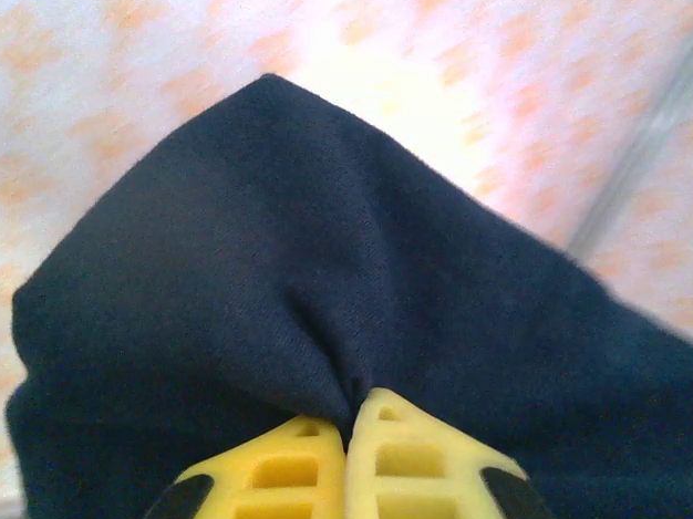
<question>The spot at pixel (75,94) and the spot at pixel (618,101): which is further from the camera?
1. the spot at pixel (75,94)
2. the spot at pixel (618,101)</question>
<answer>2.</answer>
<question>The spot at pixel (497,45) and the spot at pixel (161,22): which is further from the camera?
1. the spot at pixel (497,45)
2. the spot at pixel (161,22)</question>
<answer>1.</answer>
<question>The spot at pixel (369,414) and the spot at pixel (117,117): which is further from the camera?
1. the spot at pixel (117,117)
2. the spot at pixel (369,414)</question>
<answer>1.</answer>
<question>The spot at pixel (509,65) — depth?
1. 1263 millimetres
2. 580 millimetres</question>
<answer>2.</answer>
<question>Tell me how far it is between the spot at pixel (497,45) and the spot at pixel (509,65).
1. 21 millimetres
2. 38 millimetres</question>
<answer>2.</answer>
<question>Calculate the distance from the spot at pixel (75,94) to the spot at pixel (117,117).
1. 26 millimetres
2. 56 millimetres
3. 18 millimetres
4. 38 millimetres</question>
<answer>4.</answer>
